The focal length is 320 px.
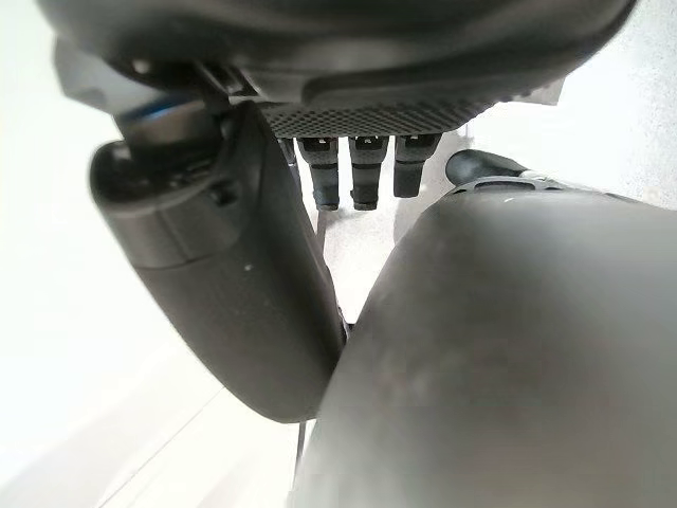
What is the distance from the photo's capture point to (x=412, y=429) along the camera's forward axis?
6.0 cm

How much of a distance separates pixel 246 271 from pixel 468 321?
5.0 centimetres

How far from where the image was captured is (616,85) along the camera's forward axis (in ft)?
1.631

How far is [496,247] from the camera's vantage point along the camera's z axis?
9.2cm

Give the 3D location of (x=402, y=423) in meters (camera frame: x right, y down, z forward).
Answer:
(0.012, 0.030, 0.061)

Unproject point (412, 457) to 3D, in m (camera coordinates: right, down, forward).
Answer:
(0.013, 0.034, 0.056)

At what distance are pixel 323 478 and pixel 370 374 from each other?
2.3 centimetres

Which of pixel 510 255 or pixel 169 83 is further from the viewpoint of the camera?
pixel 510 255

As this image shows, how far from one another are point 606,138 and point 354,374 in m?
0.661

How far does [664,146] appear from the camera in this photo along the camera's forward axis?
502 millimetres

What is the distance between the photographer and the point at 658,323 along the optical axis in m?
0.065

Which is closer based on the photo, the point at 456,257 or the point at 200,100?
the point at 200,100

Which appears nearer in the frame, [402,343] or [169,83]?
[169,83]

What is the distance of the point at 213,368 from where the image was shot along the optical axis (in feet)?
0.244

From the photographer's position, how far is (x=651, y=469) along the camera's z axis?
1.88 inches

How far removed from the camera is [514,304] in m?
0.073

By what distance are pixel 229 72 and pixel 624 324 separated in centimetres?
8.7

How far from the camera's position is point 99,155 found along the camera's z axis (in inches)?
2.11

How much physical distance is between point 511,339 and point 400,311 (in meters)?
0.026

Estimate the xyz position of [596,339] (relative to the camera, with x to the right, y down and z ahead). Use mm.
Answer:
(51, 15, 64)

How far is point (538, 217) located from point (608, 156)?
595 mm
